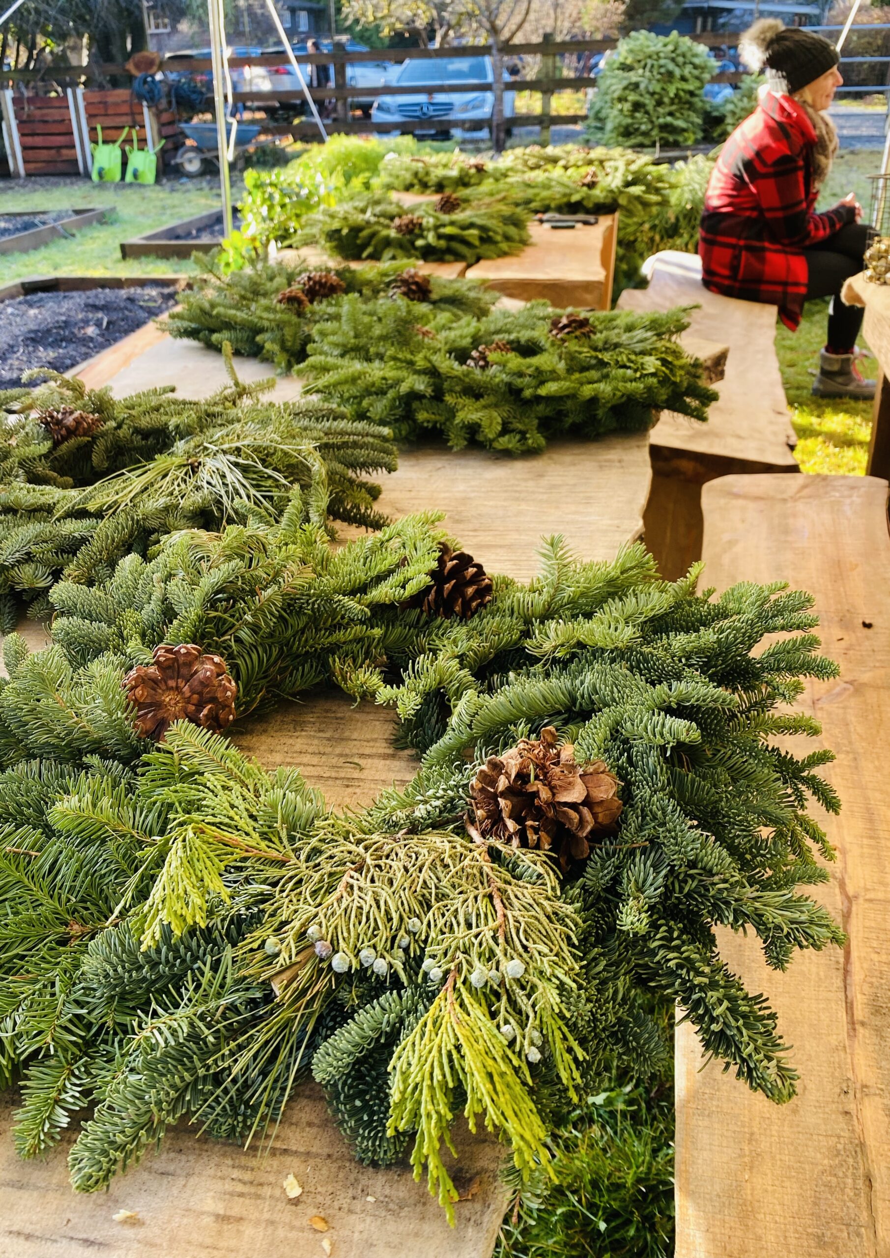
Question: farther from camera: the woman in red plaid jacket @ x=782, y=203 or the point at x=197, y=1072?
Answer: The woman in red plaid jacket @ x=782, y=203, by depth.

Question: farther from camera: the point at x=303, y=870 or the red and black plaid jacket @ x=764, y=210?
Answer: The red and black plaid jacket @ x=764, y=210, by depth.

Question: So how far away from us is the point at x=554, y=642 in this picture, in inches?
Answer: That's 81 inches.

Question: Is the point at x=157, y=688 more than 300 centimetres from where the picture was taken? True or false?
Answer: False.

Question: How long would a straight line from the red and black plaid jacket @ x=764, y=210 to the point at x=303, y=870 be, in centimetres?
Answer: I'd say 334 centimetres.

